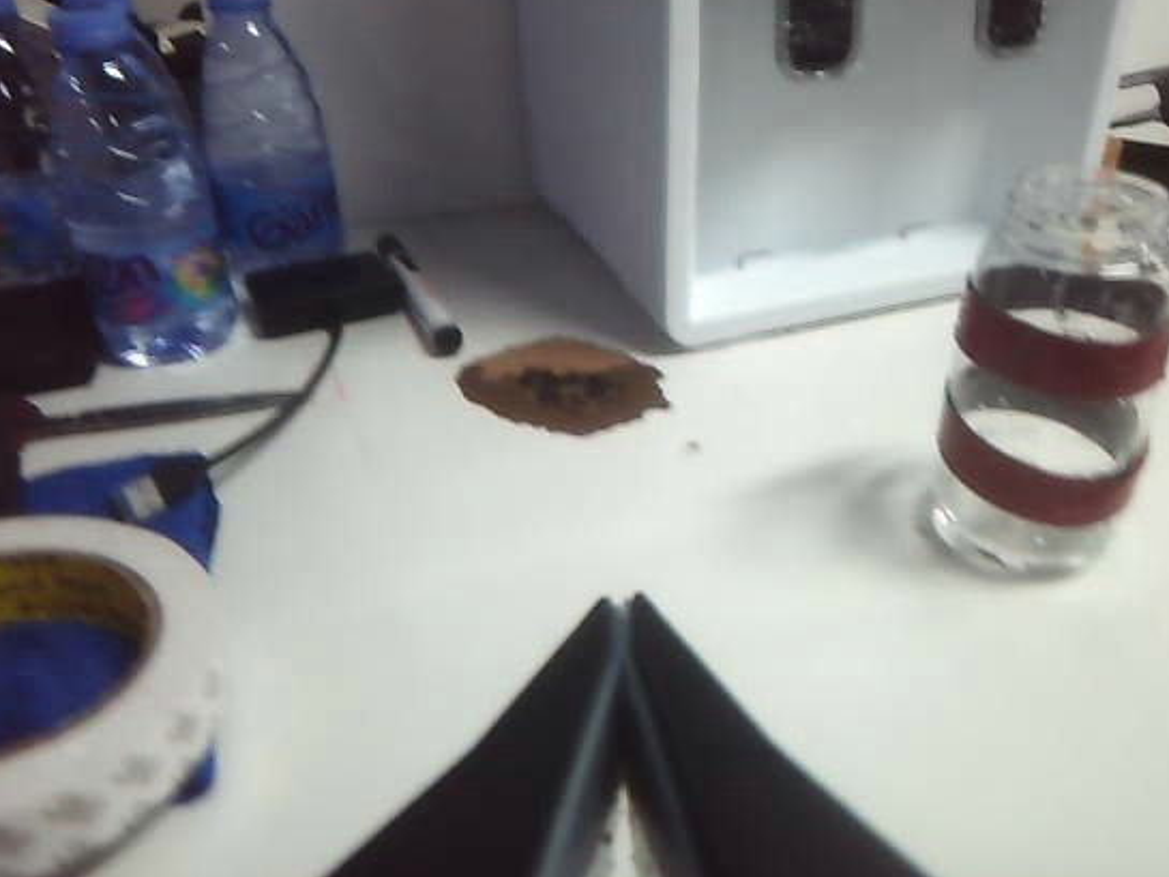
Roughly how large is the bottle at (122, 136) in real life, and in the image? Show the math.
Actual size ≈ 16.8 cm
Edges: (95, 10), (171, 362)
Size in pixels = √((171 − 95)² + (362 − 10)²) = 360 px
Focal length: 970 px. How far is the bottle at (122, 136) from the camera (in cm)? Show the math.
Distance from the camera = focal length × actual size ÷ size in pixels = 970 × 16.8 ÷ 360 = 45.3 cm
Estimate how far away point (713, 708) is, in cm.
8.2
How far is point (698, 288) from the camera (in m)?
0.511
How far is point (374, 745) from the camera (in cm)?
30.5
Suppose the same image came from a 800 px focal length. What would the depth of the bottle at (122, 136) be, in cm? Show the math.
Distance from the camera = focal length × actual size ÷ size in pixels = 800 × 16.8 ÷ 360 = 37.3 cm
